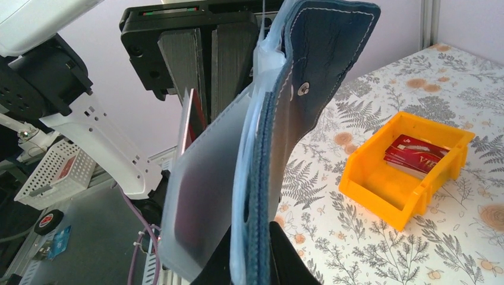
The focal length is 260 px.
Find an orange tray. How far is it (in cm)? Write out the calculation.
Location: (391, 192)
Edge pixels: (373, 212), (433, 122)
Apparent span = sqrt((433 - 373)^2 + (212 - 122)^2) = 108 px
True span ≈ 18.2 cm
Distance = focal length * true span / apparent span = 260 * 18.2 / 108 = 43.8 cm
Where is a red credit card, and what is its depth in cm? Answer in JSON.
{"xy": [412, 151], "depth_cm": 44.5}
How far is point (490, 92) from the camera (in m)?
0.515
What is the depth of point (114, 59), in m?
0.626
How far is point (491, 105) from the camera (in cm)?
49.2
